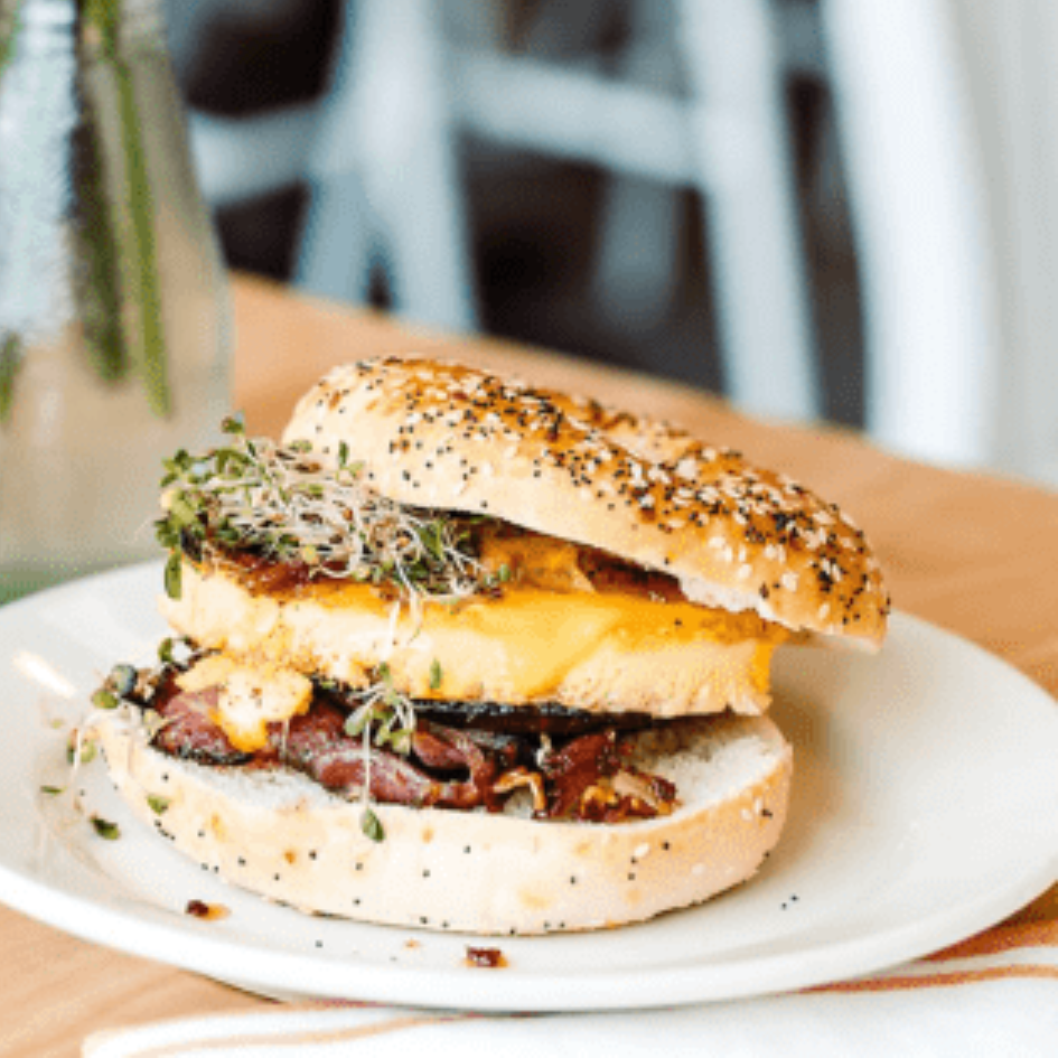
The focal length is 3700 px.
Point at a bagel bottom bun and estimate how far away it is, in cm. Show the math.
Location: (468, 844)
Opposite edges: (119, 790), (777, 838)
Size in pixels = sqrt((777 - 119)^2 + (838 - 790)^2) = 660 px
True size ≈ 10.7 cm
Depth = focal length * true size / size in pixels = 3700 * 10.7 / 660 = 60.0 cm
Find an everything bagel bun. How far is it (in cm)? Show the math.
Location: (478, 653)
Opposite edges: (109, 680), (881, 633)
Size in pixels = sqrt((881 - 109)^2 + (680 - 633)^2) = 773 px
True size ≈ 13.0 cm
Depth = focal length * true size / size in pixels = 3700 * 13.0 / 773 = 62.2 cm
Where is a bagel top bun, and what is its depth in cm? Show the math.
Location: (599, 485)
Opposite edges: (310, 391), (888, 599)
Size in pixels = sqrt((888 - 310)^2 + (599 - 391)^2) = 614 px
True size ≈ 10.5 cm
Depth = focal length * true size / size in pixels = 3700 * 10.5 / 614 = 63.3 cm
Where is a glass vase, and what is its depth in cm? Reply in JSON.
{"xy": [72, 236], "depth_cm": 72.8}
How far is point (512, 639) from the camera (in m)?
0.615
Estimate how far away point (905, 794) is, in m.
0.652
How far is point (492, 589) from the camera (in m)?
0.626
